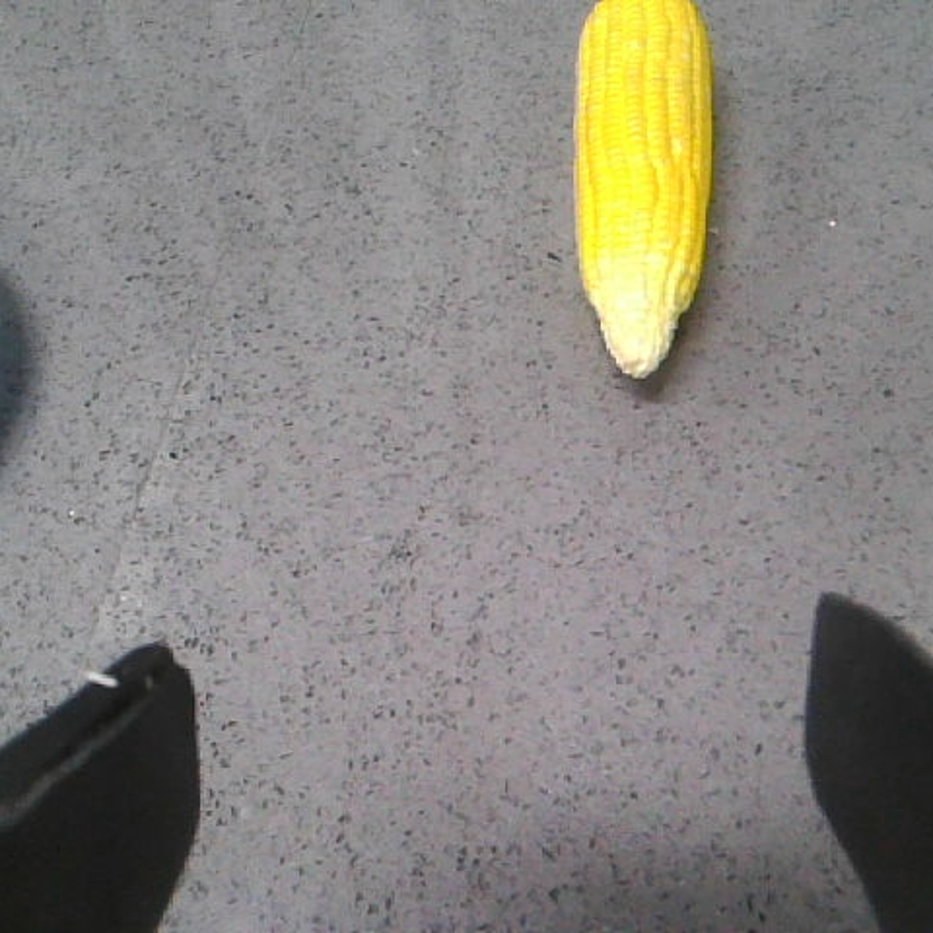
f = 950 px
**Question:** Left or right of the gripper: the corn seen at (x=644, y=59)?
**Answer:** right

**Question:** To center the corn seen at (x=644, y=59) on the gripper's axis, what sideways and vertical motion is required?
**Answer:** right 5.2 cm; up 7.9 cm

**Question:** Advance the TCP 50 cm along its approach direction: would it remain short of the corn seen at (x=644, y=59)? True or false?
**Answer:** false

